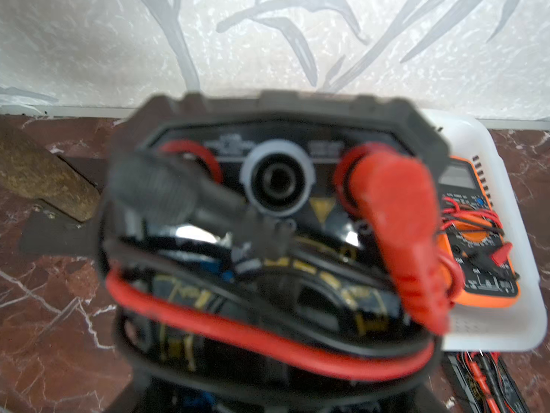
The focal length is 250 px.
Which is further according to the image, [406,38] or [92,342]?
[406,38]

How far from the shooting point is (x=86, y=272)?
1.119 feet

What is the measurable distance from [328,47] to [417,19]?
4.64 inches

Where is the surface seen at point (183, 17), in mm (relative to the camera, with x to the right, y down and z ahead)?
(-119, -231, 327)

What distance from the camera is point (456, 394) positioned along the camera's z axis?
1.005ft

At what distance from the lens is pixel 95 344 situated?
0.31m

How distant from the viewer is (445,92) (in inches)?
17.41

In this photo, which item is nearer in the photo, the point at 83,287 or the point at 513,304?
the point at 513,304

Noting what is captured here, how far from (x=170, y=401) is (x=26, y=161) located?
302 millimetres

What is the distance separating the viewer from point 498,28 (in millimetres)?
348

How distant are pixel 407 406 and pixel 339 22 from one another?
39.4 centimetres

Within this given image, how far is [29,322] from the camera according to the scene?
317 millimetres

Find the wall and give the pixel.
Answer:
(307,43)

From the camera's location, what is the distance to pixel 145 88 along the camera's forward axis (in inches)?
16.64

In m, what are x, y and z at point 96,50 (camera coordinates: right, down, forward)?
(-0.260, -0.212, 0.364)

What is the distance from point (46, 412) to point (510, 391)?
1.770 ft

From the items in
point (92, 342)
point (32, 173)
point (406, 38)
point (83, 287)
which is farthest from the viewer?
point (406, 38)

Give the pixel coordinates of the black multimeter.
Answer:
(322, 298)

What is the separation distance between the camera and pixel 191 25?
13.23 inches
